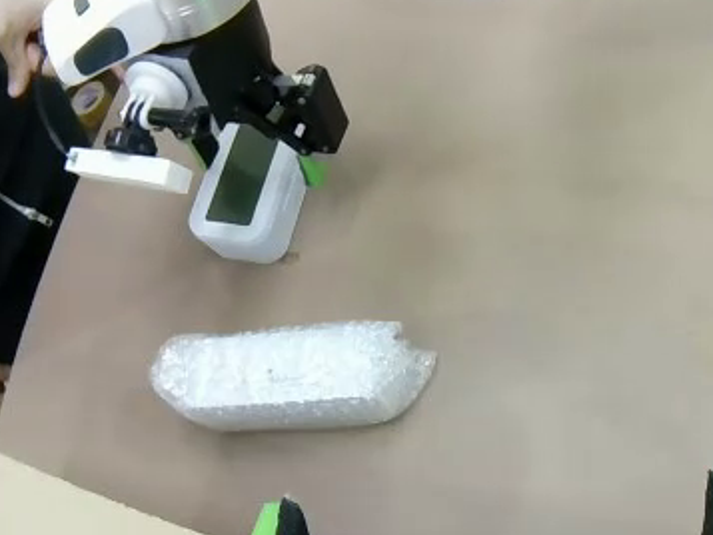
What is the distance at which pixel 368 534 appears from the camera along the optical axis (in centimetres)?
47.9

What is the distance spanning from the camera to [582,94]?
0.564 metres

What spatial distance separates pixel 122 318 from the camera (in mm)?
592

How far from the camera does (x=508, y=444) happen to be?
0.478m

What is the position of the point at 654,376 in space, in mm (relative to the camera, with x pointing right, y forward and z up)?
(206, 469, -76)

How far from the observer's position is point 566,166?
1.785 feet

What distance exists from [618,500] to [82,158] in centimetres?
39.8

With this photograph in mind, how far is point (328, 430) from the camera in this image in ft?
1.685

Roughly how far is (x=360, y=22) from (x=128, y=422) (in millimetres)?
405

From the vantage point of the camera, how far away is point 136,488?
53.4cm

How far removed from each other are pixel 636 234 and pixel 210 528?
386 mm

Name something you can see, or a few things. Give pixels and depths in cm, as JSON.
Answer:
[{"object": "clock", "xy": [248, 188], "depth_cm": 55.1}]

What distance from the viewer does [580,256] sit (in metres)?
0.515

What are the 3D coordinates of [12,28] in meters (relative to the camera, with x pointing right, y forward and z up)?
(-0.274, 0.505, 0.186)

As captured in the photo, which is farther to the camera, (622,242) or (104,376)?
(104,376)

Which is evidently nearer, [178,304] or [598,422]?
[598,422]

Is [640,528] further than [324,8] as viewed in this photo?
No

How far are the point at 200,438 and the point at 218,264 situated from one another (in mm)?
141
